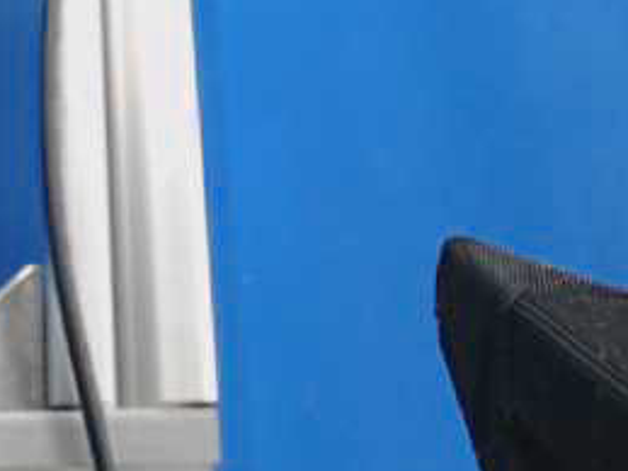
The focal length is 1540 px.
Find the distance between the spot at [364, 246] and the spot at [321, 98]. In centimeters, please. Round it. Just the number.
4

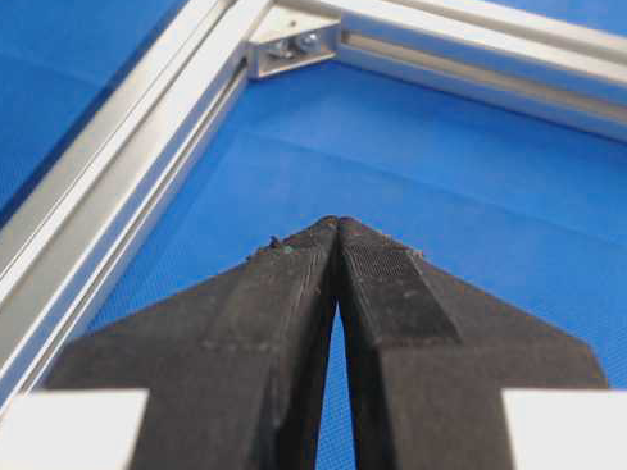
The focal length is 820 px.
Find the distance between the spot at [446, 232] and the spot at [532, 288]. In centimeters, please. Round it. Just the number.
4

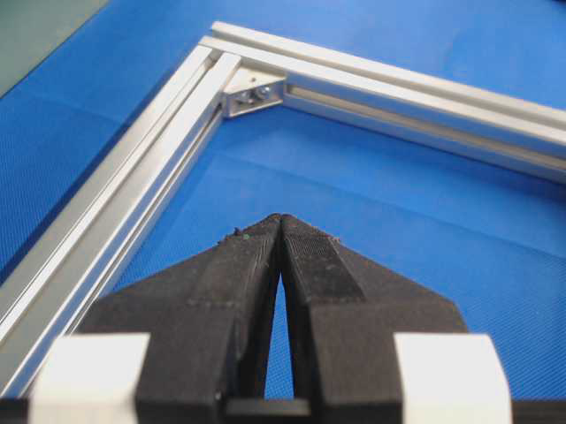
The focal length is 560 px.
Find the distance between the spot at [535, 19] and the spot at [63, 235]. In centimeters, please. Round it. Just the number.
40

